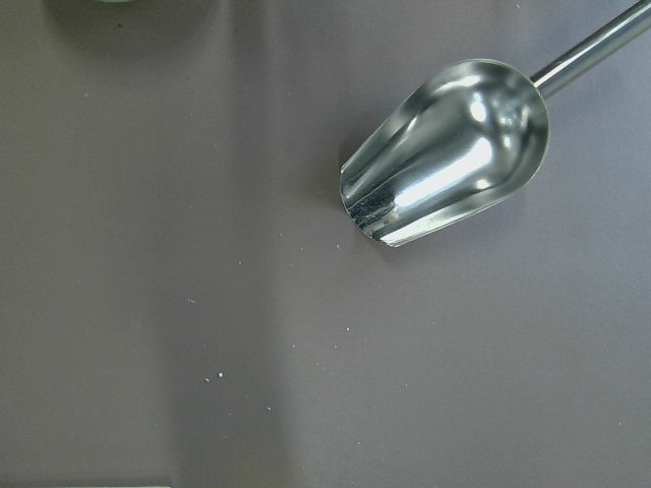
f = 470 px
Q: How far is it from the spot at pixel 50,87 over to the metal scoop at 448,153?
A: 0.301 m
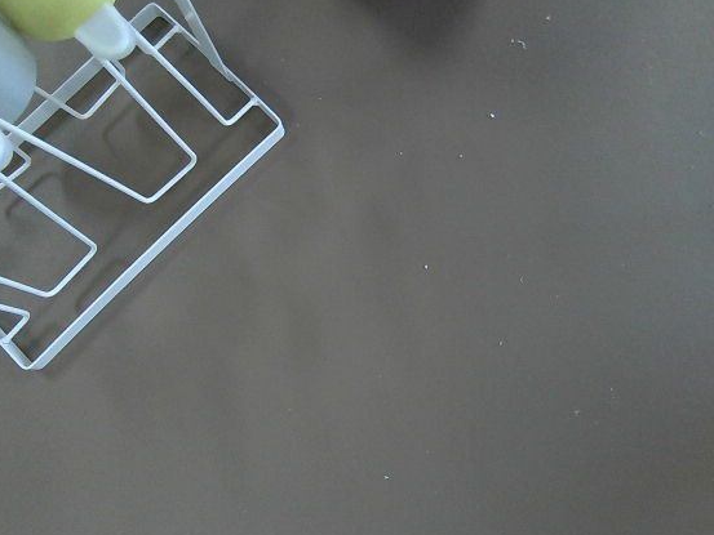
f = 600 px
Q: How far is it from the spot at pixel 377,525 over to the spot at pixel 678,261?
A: 0.266 m
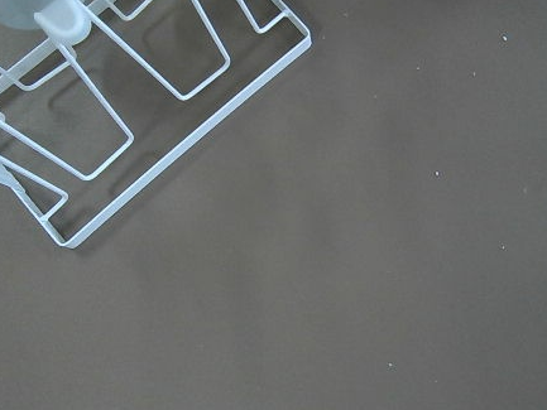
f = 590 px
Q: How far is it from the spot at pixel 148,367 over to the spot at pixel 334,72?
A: 0.241 m
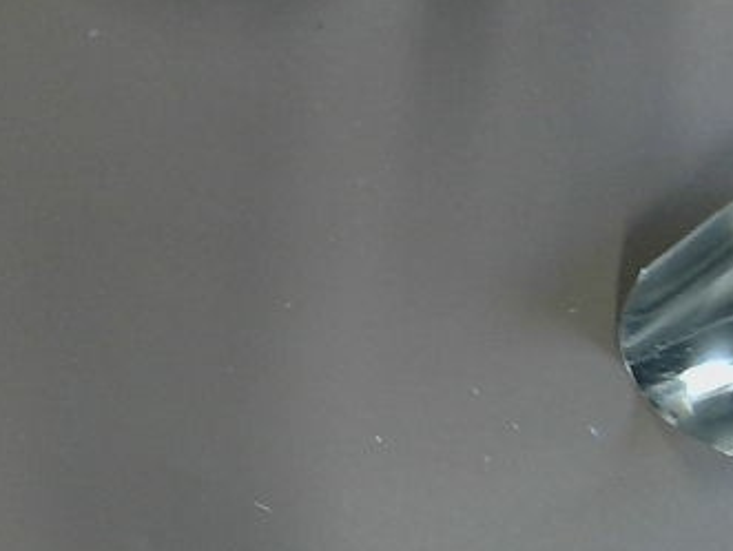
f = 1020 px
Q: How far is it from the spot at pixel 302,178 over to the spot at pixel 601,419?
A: 0.134 m
